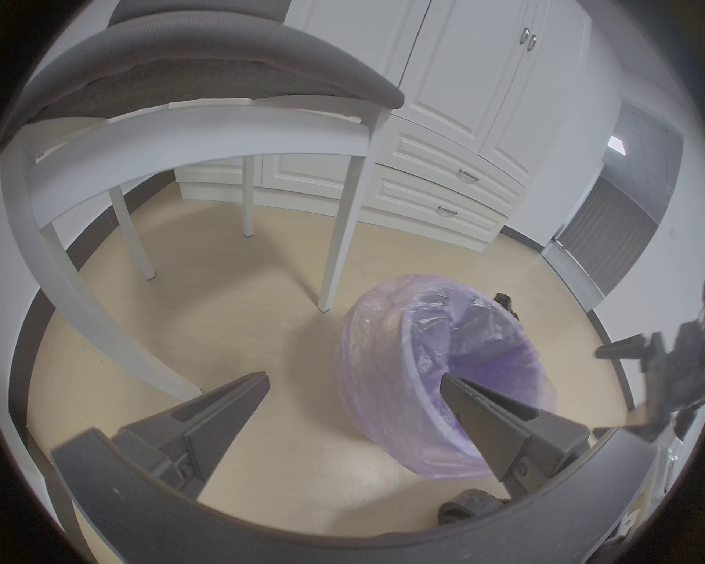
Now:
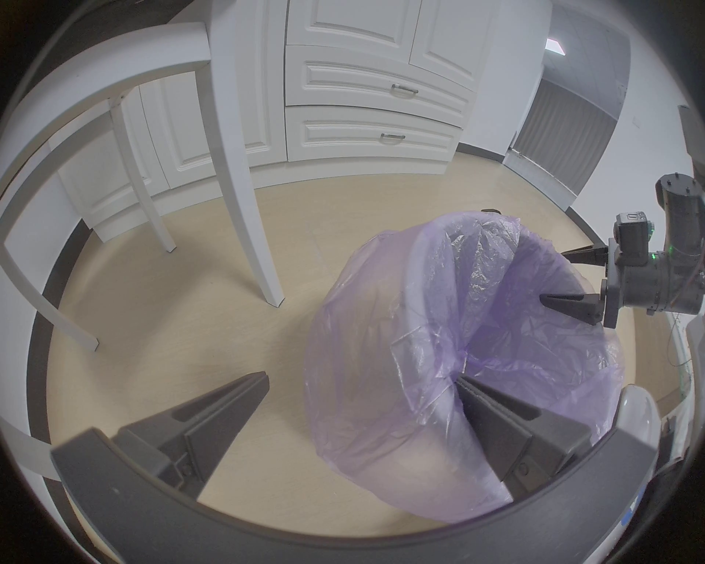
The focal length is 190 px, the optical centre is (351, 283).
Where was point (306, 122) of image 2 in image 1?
[385, 179]
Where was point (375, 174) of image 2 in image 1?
[424, 236]
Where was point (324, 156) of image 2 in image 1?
[389, 210]
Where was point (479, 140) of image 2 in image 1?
[523, 228]
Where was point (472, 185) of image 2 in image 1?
[503, 269]
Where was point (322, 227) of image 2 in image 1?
[372, 266]
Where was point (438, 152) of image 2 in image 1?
[481, 232]
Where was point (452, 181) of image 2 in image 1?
[487, 261]
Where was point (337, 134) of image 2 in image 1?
[405, 196]
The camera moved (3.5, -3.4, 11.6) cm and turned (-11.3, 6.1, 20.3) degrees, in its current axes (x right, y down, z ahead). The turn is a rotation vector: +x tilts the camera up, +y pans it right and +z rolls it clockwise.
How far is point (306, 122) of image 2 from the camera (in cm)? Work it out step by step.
Match in image 1: (385, 179)
Lens distortion: too large to triangulate
Depth ≈ 47.2 cm
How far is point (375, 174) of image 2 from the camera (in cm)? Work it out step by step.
Match in image 1: (424, 236)
Lens distortion: too large to triangulate
Depth ≈ 74.6 cm
